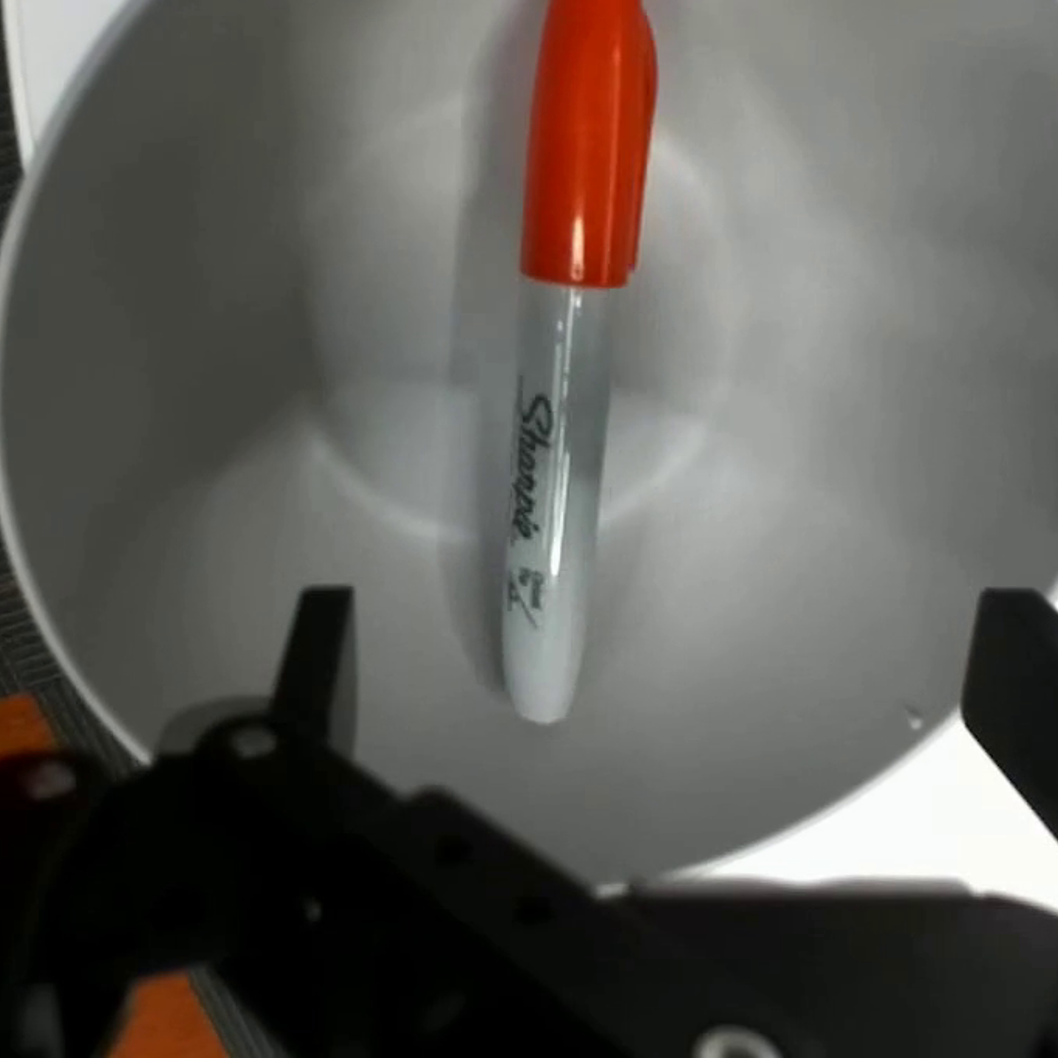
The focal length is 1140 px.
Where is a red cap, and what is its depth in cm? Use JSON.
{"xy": [598, 47], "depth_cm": 18.4}
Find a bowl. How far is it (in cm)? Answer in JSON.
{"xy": [880, 326], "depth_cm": 21.2}
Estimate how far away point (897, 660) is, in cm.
20.5
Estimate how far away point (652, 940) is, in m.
0.079
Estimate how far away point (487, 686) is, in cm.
22.6
